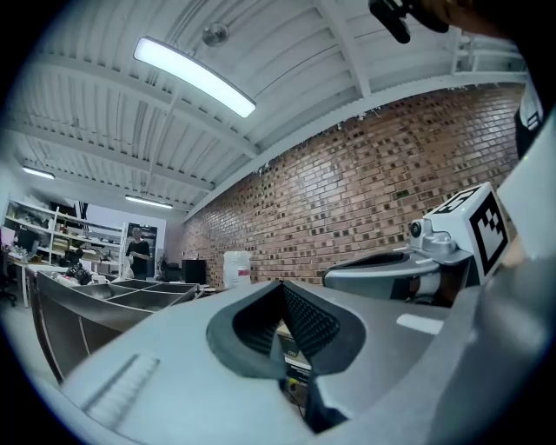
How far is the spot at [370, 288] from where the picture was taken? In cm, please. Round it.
About 8cm.
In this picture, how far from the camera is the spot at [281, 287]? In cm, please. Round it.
I'd say 10cm.
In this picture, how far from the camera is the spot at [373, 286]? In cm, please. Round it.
About 8cm.
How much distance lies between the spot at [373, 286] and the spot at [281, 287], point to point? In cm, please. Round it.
Roughly 7cm in a straight line.
